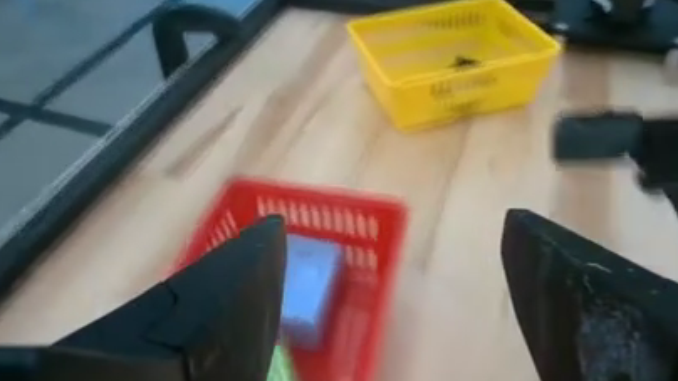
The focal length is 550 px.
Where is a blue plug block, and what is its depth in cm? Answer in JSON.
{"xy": [316, 255], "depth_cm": 32.2}
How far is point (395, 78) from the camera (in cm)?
50.8
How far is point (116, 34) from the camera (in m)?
2.420
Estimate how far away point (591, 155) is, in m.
0.219
